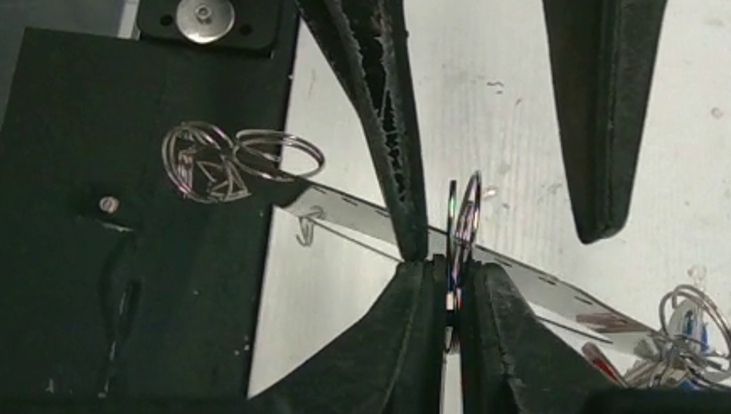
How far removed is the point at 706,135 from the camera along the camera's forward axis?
39.3 centimetres

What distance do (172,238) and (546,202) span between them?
18.9cm

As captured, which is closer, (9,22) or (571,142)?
(571,142)

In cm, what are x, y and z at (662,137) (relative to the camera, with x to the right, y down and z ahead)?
(16.7, -3.9, 39.2)

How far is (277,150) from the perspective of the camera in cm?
38.3

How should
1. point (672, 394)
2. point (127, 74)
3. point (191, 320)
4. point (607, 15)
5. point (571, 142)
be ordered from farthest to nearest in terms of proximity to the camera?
point (127, 74) > point (191, 320) > point (571, 142) > point (607, 15) > point (672, 394)

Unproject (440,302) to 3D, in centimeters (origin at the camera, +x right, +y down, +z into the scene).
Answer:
(1.4, 1.7, 13.1)

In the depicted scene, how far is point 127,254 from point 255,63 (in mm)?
115

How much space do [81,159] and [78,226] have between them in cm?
3.3

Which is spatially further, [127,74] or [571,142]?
[127,74]

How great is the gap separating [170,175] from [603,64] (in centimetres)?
29.8

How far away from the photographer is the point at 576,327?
366 mm

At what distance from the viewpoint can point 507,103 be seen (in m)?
0.39

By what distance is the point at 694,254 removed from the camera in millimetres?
378

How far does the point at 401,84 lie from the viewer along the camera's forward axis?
10.9 centimetres

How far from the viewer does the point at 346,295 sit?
0.37 meters

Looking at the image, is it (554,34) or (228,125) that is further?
(228,125)

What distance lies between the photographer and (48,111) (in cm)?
38.0

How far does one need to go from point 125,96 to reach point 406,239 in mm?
294

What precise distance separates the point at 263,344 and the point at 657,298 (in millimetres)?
203

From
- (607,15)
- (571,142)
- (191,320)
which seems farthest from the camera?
(191,320)

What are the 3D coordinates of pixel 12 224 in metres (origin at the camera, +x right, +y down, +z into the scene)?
(-0.164, 0.008, 0.369)

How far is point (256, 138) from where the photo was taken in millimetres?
382
